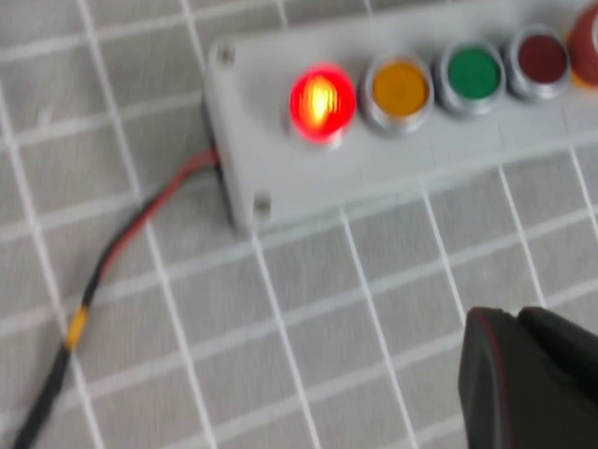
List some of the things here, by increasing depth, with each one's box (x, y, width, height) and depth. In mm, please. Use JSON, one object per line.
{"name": "gray control box", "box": [206, 0, 392, 232], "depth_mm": 222}
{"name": "black and red cable", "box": [13, 152, 206, 297], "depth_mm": 253}

